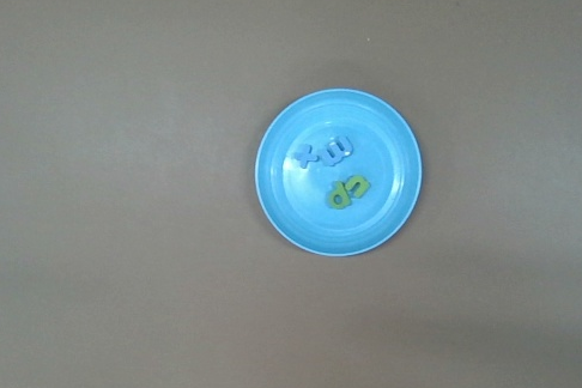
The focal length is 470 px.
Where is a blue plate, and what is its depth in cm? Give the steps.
Position in the image: (382, 150)
Opposite edges: (255, 173), (422, 173)
Span in the image = 422 - 255 = 167 px
Physical span: about 20.0 cm
Distance from the camera = focal length * physical span / span in the image = 470 * 20.0 / 167 = 56.3 cm
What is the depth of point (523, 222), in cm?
57.4
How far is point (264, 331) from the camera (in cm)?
62.2
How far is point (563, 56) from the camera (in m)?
0.543
